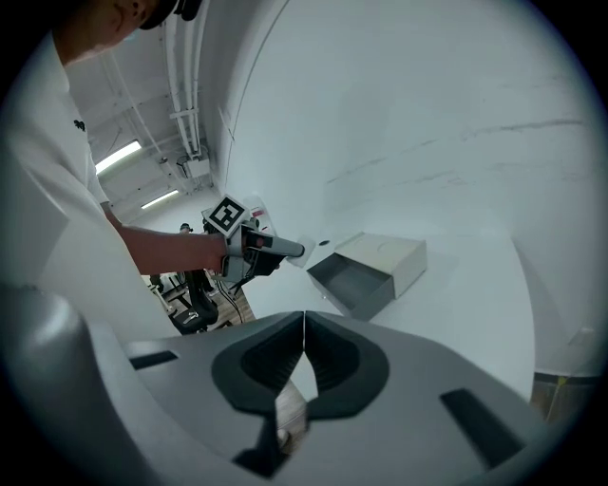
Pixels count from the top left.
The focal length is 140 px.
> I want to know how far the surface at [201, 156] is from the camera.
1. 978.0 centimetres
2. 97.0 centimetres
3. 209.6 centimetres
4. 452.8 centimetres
3
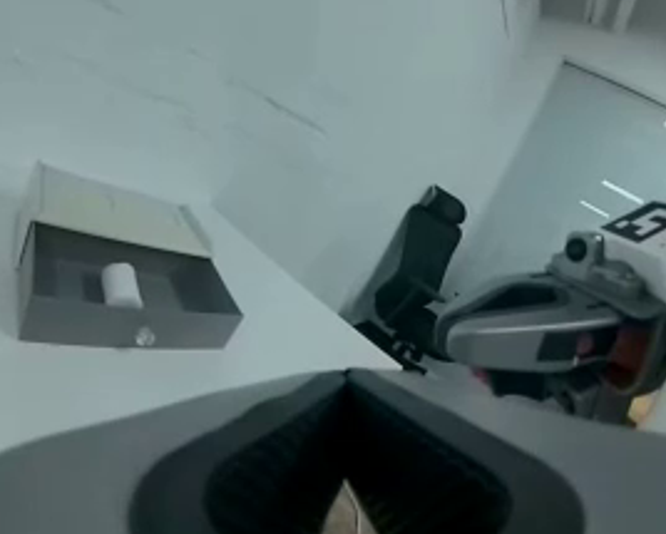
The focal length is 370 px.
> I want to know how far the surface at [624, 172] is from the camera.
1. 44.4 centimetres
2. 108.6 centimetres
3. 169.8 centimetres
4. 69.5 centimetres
3
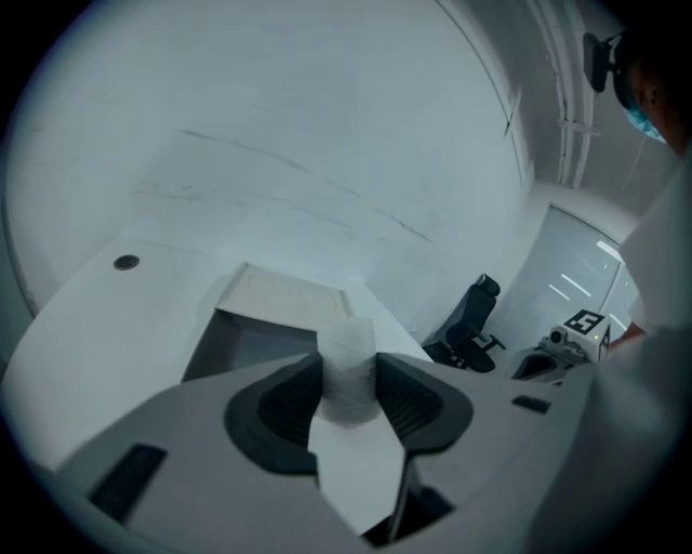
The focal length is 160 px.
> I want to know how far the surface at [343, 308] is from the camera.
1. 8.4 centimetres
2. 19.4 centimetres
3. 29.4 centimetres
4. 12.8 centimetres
3
